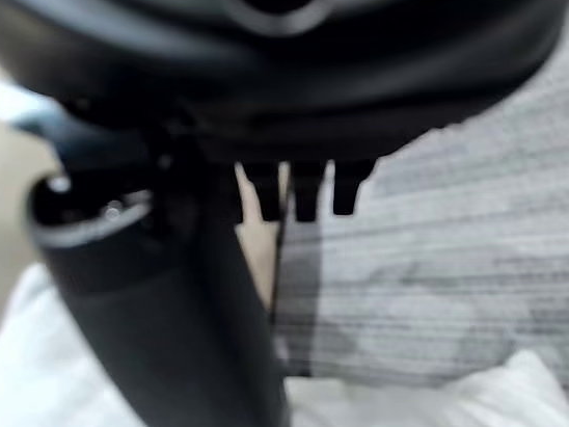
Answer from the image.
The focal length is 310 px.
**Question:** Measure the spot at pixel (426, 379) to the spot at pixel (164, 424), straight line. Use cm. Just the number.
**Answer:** 37.0

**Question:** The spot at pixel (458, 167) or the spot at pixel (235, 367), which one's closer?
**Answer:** spot at pixel (235, 367)

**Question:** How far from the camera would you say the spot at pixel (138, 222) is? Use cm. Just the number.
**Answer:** 6.5

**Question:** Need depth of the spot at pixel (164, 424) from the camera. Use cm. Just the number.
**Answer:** 9.1

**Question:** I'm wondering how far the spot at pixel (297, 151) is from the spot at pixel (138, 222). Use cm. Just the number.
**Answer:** 3.6

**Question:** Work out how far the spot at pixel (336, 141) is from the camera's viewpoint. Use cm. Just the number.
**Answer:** 6.3

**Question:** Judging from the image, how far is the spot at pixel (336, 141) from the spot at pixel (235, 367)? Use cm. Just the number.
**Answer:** 6.7

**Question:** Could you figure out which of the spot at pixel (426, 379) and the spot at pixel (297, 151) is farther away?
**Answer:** spot at pixel (426, 379)

